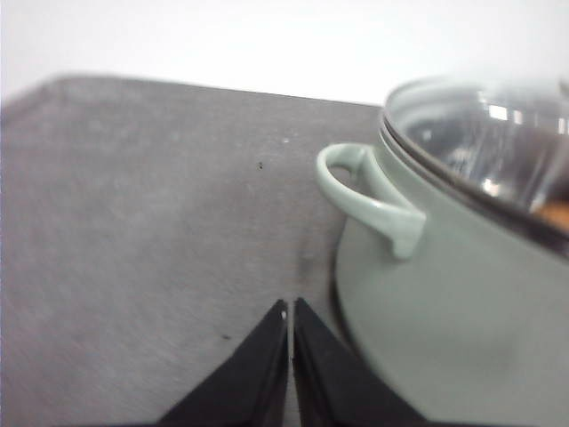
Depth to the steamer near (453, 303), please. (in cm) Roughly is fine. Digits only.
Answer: 17
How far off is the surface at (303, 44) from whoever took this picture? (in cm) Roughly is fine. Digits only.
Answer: 67
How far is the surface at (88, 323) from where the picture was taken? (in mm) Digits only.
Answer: 258
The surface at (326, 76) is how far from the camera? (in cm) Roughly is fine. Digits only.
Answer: 70
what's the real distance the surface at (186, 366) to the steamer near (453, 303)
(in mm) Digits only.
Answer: 158
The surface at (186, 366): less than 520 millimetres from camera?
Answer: Yes
